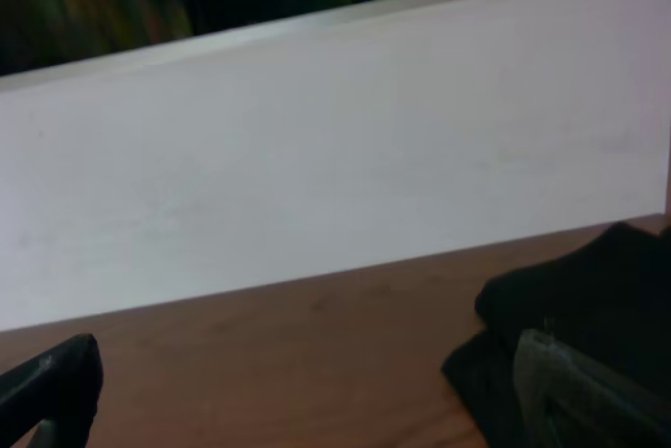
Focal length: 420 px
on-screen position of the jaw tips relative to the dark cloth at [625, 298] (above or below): Below
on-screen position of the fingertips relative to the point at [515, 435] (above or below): Above
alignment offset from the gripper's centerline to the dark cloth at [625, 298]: Right 0.280 m, then down 0.148 m
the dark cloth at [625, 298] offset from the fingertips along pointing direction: 0.231 m
